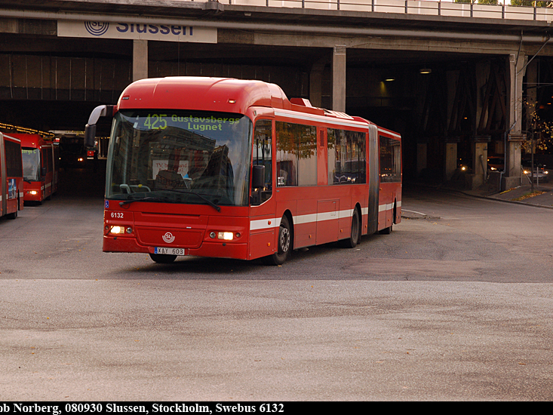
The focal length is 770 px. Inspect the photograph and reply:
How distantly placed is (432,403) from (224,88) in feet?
28.6

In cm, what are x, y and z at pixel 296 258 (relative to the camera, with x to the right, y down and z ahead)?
(41, 106, 1600)

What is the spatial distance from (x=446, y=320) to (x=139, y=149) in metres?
6.30

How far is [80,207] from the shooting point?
33592 mm

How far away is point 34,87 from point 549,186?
31.1 m

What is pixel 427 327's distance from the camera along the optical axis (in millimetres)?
8457

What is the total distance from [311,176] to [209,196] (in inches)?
140

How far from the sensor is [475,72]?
170 feet

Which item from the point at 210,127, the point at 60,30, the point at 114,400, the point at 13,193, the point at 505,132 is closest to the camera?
the point at 114,400

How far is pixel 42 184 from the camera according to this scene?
35.3 m

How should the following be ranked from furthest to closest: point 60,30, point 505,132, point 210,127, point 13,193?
point 505,132 > point 60,30 > point 13,193 > point 210,127

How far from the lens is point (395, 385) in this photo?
232 inches

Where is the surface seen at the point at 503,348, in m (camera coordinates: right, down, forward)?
(2.19, 1.36, 7.40)

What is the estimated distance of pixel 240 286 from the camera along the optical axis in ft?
38.0

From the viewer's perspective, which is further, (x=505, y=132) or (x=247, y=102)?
(x=505, y=132)

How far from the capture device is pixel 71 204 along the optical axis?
3574cm

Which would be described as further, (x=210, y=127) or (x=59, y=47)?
(x=59, y=47)

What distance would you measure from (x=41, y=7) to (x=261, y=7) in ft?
33.7

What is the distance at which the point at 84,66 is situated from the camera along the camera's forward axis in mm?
44594

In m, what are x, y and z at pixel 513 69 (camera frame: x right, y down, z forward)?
(14.02, -8.20, 45.47)

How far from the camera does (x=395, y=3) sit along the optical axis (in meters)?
39.1

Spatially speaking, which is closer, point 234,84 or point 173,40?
point 234,84

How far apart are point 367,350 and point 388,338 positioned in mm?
669
